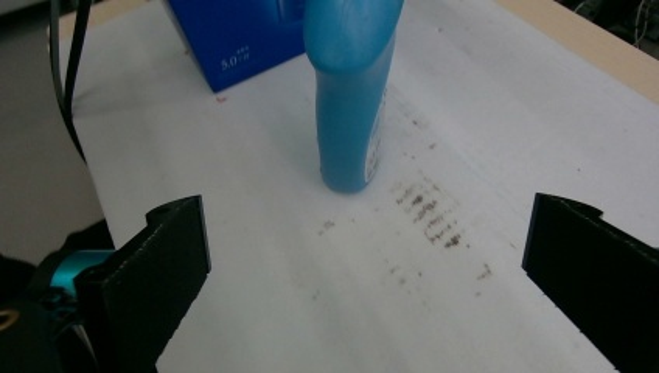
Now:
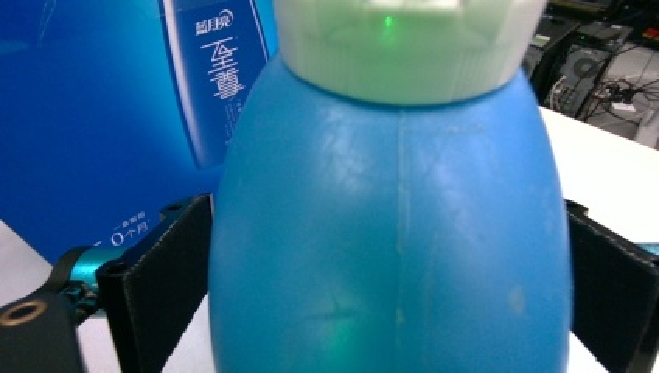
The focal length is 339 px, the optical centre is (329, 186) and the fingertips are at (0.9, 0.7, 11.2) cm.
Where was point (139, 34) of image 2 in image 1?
out of view
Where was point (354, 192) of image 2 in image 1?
[341, 4]
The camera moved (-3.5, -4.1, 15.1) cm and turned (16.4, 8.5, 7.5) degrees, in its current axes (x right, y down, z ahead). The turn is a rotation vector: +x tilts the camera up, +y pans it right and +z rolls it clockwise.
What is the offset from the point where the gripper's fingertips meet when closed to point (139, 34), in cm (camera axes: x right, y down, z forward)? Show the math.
In image 1: out of view, so can't triangulate
Depth ≈ 15.2 cm
Right of the camera = (x - centre x) · depth / focal length = (139 - 329) · 15.2 / 339 = -8.5 cm
Down from the camera = (y - centre y) · depth / focal length = (34 - 186) · 15.2 / 339 = -6.8 cm
Offset = (right, down, depth) - fingertips = (-8.5, -6.8, 15.2) - (0.9, 0.7, 11.2) = (-9.4, -7.5, 4.0) cm
Between the fingers? no
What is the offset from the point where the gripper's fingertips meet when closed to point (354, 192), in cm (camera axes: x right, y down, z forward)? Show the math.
In image 1: (341, 4)
Lens distortion: small
Without the rotation = (341, 4) rotated by (-16.4, -8.5, -7.5) degrees = (276, 117)
Disparity in x = 276 - 354 = -78 px
Pixels from centre = 276 - 329 = -53 px
Depth = (focal length · move right - pixels from centre · move ahead) / disparity = (339 · (-3.5) - (-53) · 15.1) / (-78) = (-1186.5 - (-800.3)) / (-78) = -386.2 / (-78) = 5.0 cm
Right of the camera = (x - centre x) · depth / focal length = (354 - 329) · 5.0 / 339 = 0.4 cm
Down from the camera = (y - centre y) · depth / focal length = (192 - 186) · 5.0 / 339 = 0.1 cm
Offset = (right, down, depth) - fingertips = (0.4, 0.1, 5.0) - (0.9, 0.7, 11.2) = (-0.5, -0.6, -6.2) cm
Between the fingers? no
